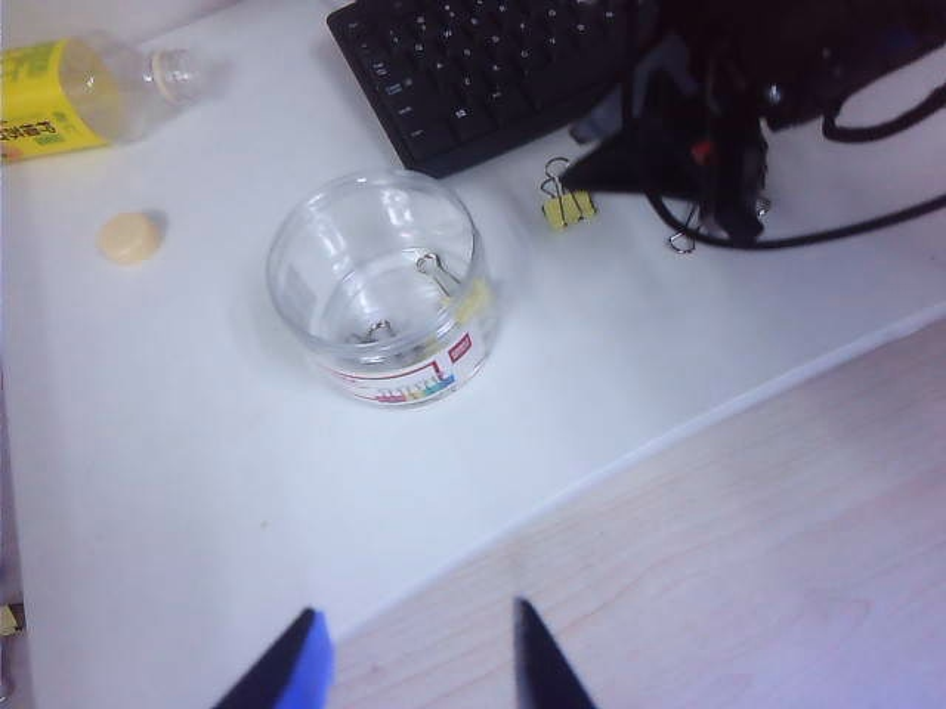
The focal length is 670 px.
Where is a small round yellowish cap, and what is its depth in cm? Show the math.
Location: (127, 238)
Edge pixels: (129, 213), (129, 263)
Size in pixels = 263 - 213 = 50 px
Real size ~ 3.2 cm
Depth = focal length * real size / size in pixels = 670 * 3.2 / 50 = 42.9 cm
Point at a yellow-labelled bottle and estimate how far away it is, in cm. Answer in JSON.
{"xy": [67, 101], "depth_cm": 41.8}
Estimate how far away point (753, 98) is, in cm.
25.2
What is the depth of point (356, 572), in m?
0.31
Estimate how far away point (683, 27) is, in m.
0.28
